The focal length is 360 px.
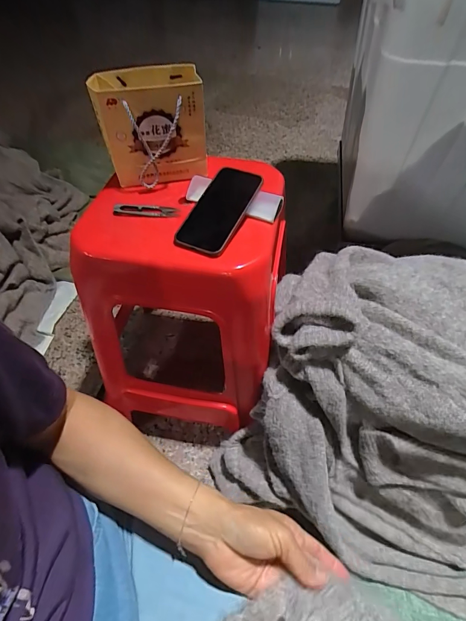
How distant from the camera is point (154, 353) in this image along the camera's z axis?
0.949m

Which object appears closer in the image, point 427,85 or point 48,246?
point 427,85

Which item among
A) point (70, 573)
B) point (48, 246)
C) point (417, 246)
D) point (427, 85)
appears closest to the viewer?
point (70, 573)

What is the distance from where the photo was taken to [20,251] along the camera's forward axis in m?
1.051

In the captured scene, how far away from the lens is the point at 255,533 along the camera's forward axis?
0.330 meters

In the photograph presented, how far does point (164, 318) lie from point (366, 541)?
2.303 ft

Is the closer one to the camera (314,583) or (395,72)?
(314,583)

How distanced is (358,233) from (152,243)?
0.633 metres

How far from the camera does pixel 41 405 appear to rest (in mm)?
310

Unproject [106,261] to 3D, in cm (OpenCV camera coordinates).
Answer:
(-17.9, -7.0, 50.6)

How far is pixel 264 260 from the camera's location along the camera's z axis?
50.4 cm

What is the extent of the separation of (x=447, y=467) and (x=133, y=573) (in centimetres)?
48.7

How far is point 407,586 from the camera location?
0.635 meters

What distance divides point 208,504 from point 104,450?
117 millimetres

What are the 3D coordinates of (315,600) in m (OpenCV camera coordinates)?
(0.075, 0.262, 0.323)

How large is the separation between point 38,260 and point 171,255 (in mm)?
755

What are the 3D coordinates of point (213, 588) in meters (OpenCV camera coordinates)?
(-0.019, 0.273, 0.351)

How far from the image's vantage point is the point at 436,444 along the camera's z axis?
1.802 ft

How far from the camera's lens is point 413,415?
1.718 ft

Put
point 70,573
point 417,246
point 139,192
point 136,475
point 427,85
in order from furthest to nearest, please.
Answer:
point 417,246
point 427,85
point 139,192
point 136,475
point 70,573

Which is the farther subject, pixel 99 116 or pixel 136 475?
pixel 99 116

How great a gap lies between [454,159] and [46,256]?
1.083 meters

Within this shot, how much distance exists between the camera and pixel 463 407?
0.504 meters
